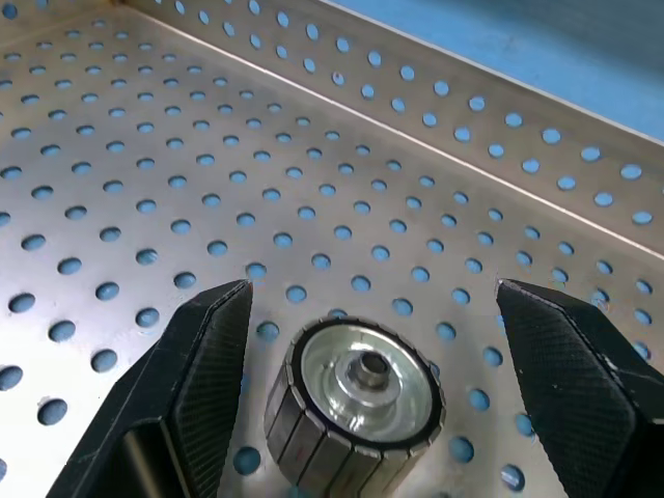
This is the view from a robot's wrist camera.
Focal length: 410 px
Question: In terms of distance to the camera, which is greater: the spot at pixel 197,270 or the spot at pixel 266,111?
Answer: The spot at pixel 266,111.

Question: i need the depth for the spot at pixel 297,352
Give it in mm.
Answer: About 92mm.

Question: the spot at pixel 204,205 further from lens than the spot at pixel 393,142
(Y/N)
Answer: N.

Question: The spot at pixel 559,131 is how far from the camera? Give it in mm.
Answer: About 153mm.

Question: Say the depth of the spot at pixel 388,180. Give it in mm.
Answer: About 162mm.

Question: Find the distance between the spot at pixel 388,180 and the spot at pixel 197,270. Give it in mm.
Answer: About 82mm.

